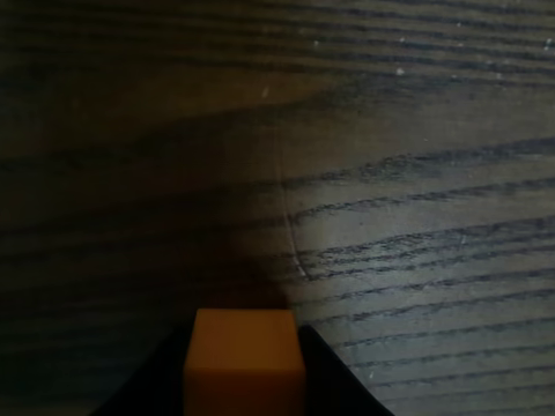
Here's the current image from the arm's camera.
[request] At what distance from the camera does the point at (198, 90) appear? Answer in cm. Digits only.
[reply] 8.7
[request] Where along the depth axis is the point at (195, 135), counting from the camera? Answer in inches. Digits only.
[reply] 3.5
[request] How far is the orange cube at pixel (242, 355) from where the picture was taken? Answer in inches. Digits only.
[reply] 3.2
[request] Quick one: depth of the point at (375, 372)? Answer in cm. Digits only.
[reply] 11.1
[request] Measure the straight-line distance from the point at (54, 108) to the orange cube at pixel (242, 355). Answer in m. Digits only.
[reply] 0.071
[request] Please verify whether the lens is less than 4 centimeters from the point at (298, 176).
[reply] no
